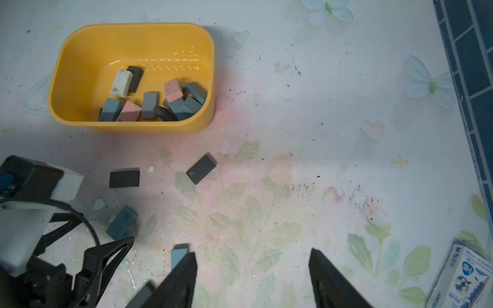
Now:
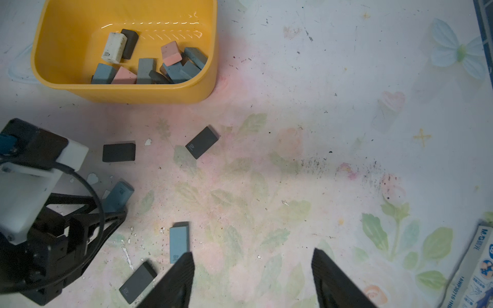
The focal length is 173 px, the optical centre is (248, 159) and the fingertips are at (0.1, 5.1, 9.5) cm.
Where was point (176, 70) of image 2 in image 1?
[178, 105]
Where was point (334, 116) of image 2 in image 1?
[321, 144]
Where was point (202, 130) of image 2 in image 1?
[202, 157]
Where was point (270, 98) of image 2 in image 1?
[263, 127]
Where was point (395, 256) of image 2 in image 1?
[379, 273]
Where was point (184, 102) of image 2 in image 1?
[185, 132]
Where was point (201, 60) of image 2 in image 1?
[201, 95]
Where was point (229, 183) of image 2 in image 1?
[226, 206]
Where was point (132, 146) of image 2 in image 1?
[137, 172]
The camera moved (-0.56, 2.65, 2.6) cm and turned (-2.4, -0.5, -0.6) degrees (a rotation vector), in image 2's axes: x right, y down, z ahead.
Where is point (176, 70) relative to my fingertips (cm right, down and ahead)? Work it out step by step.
In image 1: (178, 105)
Lens distortion: small, but non-square pixels can throw off triangulation
Estimated depth ≈ 26.0 cm
Right of the camera ≈ -10.8 cm
Down from the camera ≈ -12.4 cm
From the fingertips = (right, down, depth) − fingertips = (-10.8, -12.4, 26.0) − (0.1, 5.1, 9.5) = (-10.9, -17.5, 16.5) cm
Is that point where the fingertips would close? no
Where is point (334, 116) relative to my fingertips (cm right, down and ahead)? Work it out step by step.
In image 1: (321, 144)
Lens distortion: small, but non-square pixels can throw off triangulation
Estimated depth ≈ 27.3 cm
Right of the camera ≈ 13.6 cm
Down from the camera ≈ -6.2 cm
From the fingertips = (right, down, depth) − fingertips = (13.6, -6.2, 27.3) − (0.1, 5.1, 9.5) = (13.5, -11.3, 17.8) cm
Is that point where the fingertips would close? no
